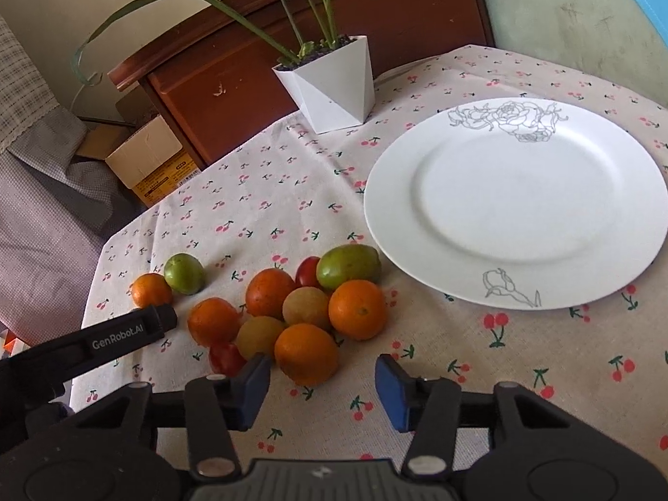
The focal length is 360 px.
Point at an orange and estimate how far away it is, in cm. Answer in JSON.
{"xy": [306, 353], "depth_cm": 16.1}
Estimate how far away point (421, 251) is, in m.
0.188
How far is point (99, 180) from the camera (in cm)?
47.2
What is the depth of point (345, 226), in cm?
24.5
